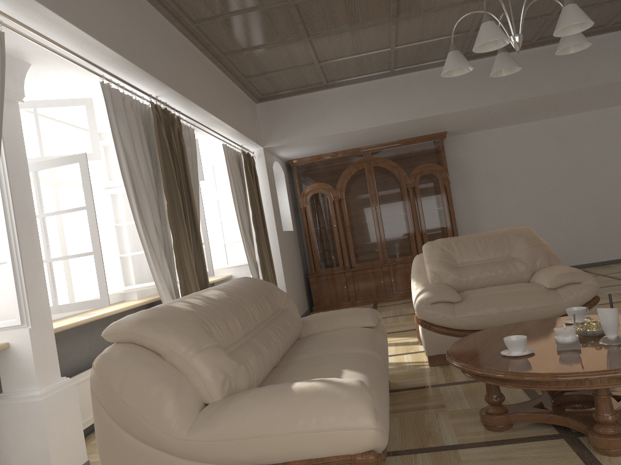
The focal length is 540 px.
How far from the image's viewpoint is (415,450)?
8.51ft

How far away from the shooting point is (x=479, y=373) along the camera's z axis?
2.39 m

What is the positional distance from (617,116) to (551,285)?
214 inches

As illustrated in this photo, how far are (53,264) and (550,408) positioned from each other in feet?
11.1

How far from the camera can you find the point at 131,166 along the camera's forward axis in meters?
3.46

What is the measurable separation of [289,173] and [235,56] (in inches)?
134

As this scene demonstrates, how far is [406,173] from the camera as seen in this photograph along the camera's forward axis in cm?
794

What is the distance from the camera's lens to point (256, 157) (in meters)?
6.77

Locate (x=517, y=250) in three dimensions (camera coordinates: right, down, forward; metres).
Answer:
(1.71, 0.15, 4.50)

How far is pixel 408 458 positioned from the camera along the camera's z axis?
252cm

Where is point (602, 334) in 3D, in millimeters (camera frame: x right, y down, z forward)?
(1392, 489, 2596)

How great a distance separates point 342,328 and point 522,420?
4.15 ft

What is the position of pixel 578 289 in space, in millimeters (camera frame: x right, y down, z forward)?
(1894, 404, 3849)

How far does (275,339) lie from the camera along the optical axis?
283 centimetres

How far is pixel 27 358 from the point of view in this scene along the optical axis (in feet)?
9.16

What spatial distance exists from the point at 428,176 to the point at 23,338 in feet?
20.2

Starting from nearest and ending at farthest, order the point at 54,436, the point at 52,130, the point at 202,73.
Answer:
the point at 54,436, the point at 52,130, the point at 202,73

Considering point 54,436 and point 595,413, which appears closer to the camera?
point 595,413

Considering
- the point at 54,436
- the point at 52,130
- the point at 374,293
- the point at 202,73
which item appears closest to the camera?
the point at 54,436

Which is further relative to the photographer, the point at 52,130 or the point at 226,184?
the point at 226,184

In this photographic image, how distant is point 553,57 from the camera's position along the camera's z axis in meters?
6.27

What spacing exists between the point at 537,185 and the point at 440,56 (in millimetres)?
3098

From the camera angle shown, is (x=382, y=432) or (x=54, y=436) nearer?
(x=382, y=432)
